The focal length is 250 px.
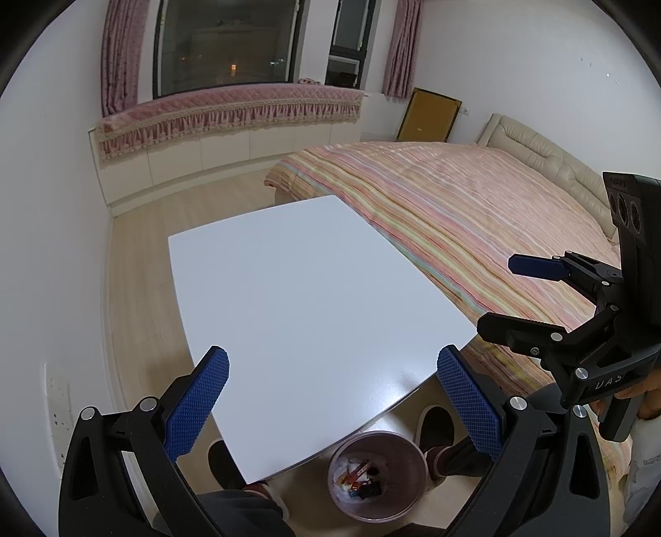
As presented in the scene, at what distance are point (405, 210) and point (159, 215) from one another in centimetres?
133.0

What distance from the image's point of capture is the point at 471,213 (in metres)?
0.733

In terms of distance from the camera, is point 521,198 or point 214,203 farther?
point 214,203

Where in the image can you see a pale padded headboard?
(550,161)

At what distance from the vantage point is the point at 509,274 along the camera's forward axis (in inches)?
21.32

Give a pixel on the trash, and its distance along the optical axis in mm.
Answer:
[357,475], 500 mm

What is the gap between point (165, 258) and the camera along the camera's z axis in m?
0.979

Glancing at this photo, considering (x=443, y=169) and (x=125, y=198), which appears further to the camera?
(x=125, y=198)

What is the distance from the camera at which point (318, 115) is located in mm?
1555

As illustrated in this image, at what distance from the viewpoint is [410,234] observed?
0.626 m

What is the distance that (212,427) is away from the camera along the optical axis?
574 mm

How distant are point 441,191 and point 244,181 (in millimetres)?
1242

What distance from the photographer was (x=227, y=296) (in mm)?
302

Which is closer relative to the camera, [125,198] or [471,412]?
[471,412]

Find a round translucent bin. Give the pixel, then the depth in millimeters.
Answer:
[378, 475], 511 millimeters

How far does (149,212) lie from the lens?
1.189 meters

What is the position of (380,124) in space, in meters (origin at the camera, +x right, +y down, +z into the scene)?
(0.562, -1.854, 2.585)

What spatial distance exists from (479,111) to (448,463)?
2.783 m

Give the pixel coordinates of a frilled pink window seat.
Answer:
(231, 112)

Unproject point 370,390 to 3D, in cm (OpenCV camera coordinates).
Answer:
(3.8, 11.6, 24.4)

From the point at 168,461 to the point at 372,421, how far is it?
223 millimetres

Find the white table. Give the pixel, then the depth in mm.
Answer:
(298, 298), 317 mm
